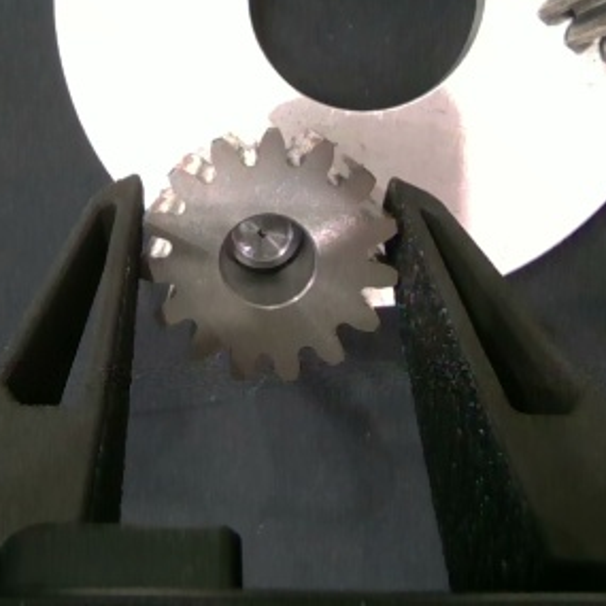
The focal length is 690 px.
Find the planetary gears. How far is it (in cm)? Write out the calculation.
Pixel: (273, 256)
Endpoints: (271, 130), (271, 364)
Span in pixels = 364 − 130 = 234 px
Real span ≈ 3.7 cm
Distance = focal length × real span / span in pixels = 690 × 3.7 / 234 = 10.9 cm
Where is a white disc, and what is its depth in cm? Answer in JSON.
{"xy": [160, 32], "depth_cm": 15.6}
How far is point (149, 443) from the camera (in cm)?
17.2
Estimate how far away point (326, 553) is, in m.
0.171
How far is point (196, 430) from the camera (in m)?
0.171
